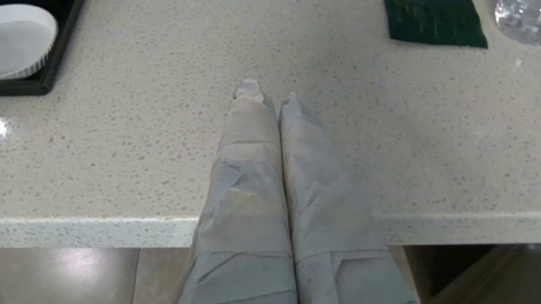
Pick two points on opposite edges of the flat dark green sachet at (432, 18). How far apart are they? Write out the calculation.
Physical size ~ 8.4 cm
Edge pixels: (386, 16), (480, 22)
Size in pixels = sqrt((480 - 386)**2 + (22 - 16)**2) = 94 px
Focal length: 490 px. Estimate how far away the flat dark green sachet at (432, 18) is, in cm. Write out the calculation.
Distance from the camera = focal length * physical size / size in pixels = 490 * 8.4 / 94 = 43.8 cm
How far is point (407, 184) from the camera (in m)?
0.35
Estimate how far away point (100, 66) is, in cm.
43.2
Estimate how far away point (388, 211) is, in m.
0.34
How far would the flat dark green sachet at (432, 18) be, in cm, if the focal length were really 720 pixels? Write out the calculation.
Distance from the camera = focal length * physical size / size in pixels = 720 * 8.4 / 94 = 64.3 cm
